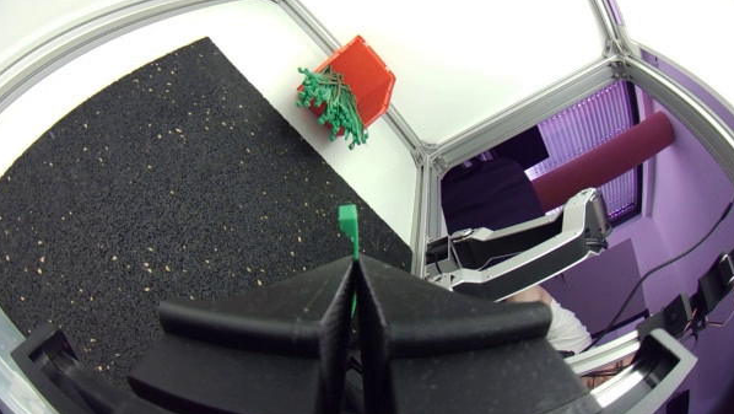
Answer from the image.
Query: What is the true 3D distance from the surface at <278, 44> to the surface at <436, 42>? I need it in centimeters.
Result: 41
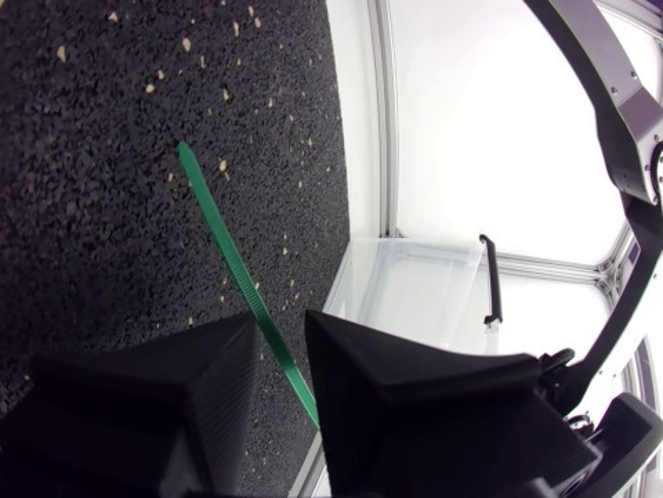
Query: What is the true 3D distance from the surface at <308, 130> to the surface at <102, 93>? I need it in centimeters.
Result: 17
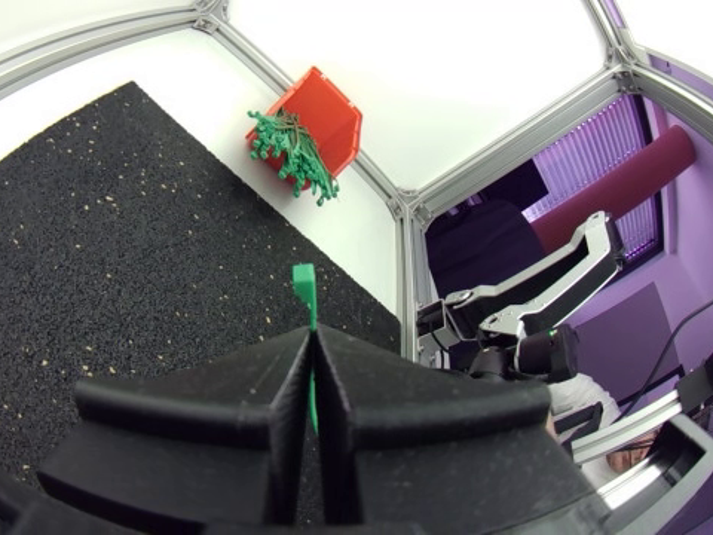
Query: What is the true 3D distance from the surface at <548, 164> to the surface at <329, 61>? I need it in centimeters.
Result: 260
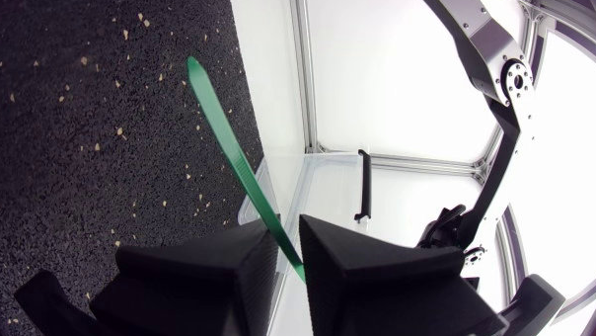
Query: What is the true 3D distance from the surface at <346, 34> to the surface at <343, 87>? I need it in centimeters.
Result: 18
